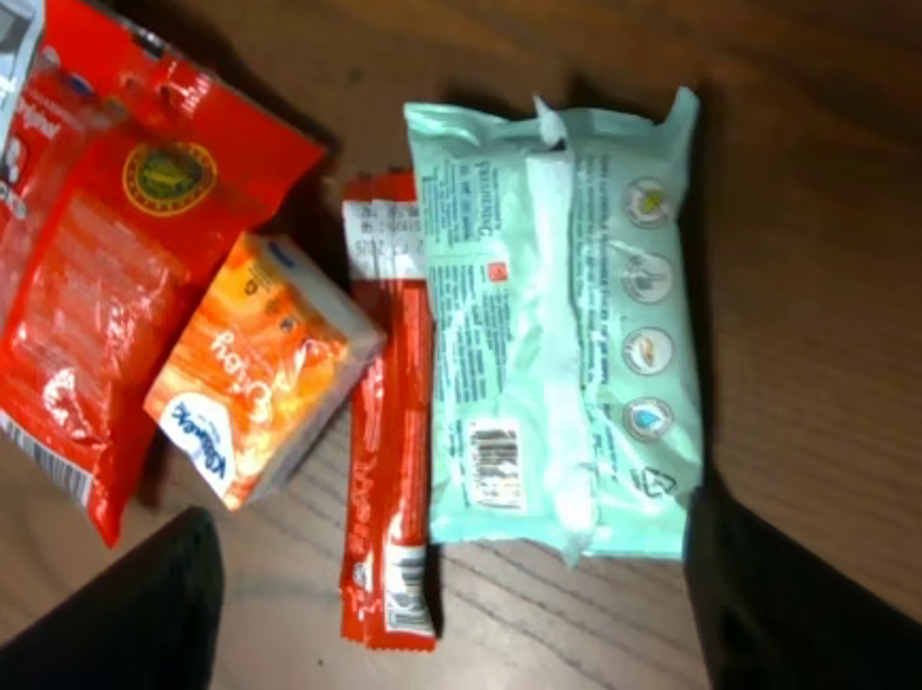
<question>Quick sanity check: is the packet at pixel 566,402 closer than 50 mm to the end effector tips?
[a] Yes
[b] No</question>
<answer>[b]</answer>
